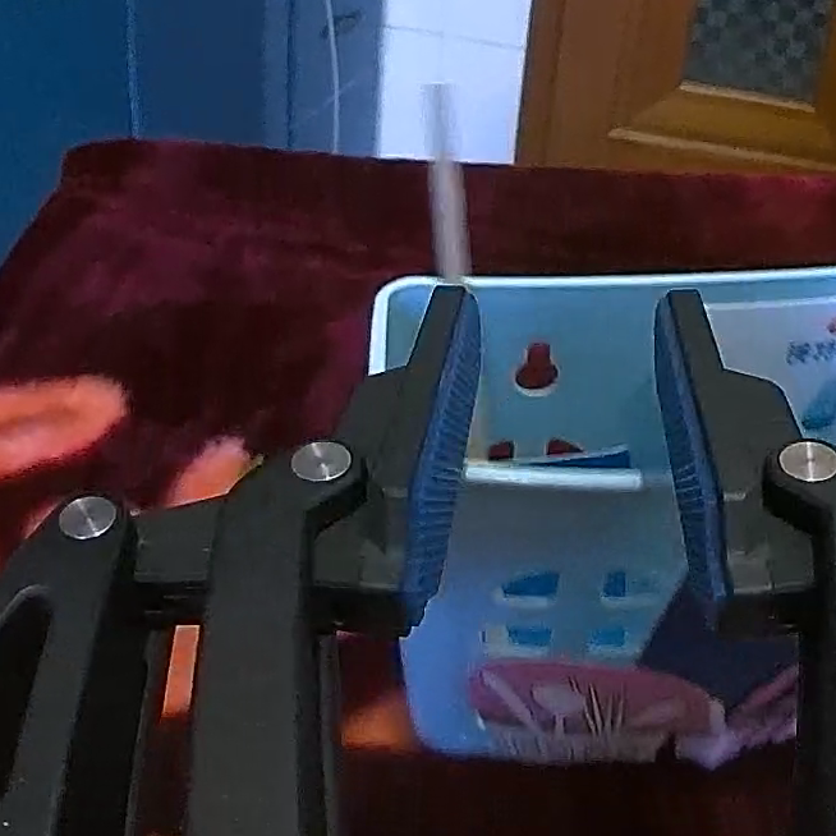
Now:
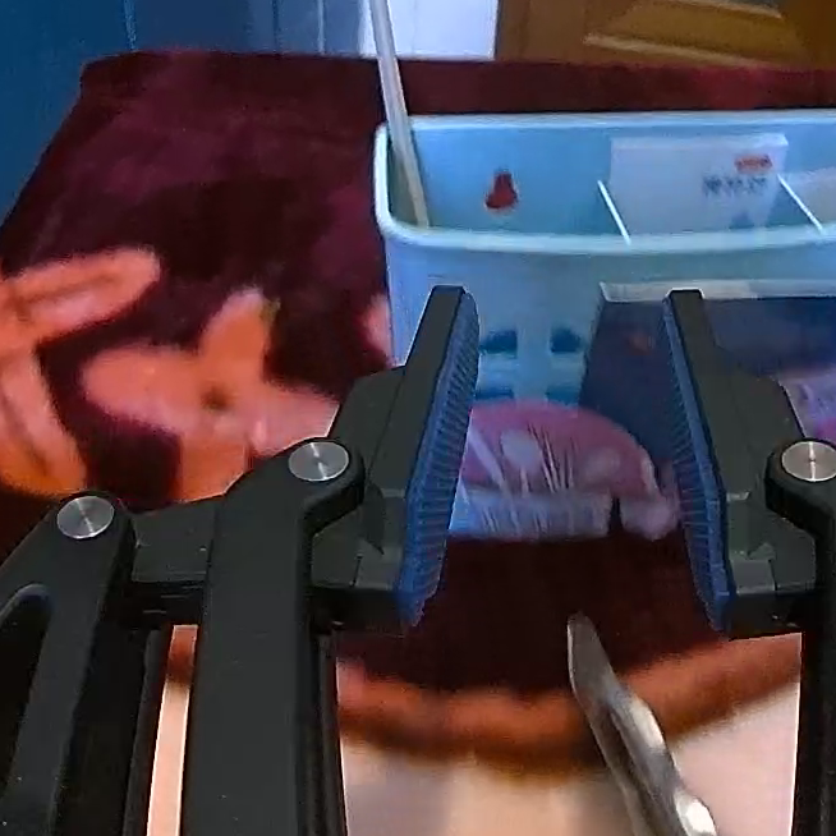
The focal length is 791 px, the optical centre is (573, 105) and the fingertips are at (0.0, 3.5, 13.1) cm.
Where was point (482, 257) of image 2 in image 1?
[524, 493]
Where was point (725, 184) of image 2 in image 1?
[814, 350]
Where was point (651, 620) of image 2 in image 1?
out of view
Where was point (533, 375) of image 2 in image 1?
[576, 617]
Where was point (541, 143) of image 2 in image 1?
[588, 308]
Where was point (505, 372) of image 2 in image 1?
[543, 614]
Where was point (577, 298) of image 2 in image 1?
[633, 538]
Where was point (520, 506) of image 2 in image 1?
[552, 740]
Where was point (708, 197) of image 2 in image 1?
[793, 365]
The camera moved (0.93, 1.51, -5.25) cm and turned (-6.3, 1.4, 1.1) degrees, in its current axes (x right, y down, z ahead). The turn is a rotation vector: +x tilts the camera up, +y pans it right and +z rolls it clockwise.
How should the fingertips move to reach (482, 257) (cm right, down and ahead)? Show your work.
Match in image 1: (524, 493)
Lens distortion: too large to triangulate
Depth ~ 17.2 cm
Right of the camera = (x - centre x) * depth / focal length = (482 - 573) * 17.2 / 791 = -2.0 cm
Down from the camera = (y - centre y) * depth / focal length = (257 - 105) * 17.2 / 791 = 3.3 cm
From the fingertips = (right, down, depth) - fingertips = (-2.0, 3.3, 17.2) - (0.0, 3.5, 13.1) = (-2.0, -0.2, 4.1) cm
Between the fingers? no
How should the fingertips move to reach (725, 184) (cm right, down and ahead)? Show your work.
Match in image 1: (814, 350)
Lens distortion: too large to triangulate
Depth ~ 24.8 cm
Right of the camera = (x - centre x) * depth / focal length = (725 - 573) * 24.8 / 791 = 4.8 cm
Down from the camera = (y - centre y) * depth / focal length = (184 - 105) * 24.8 / 791 = 2.5 cm
From the fingertips = (right, down, depth) - fingertips = (4.8, 2.5, 24.8) - (0.0, 3.5, 13.1) = (4.8, -1.0, 11.7) cm
Between the fingers? no
